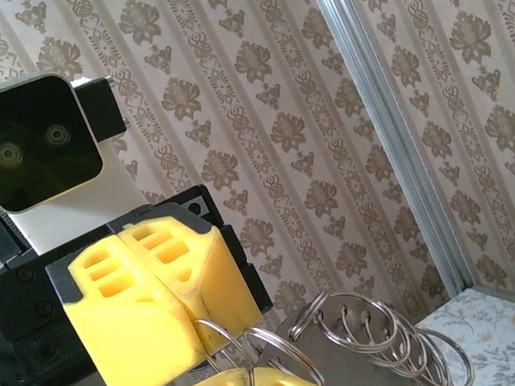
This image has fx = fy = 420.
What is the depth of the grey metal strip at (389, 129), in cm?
73.9
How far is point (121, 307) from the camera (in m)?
0.11
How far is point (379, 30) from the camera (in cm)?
70.1
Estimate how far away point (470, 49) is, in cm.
56.7
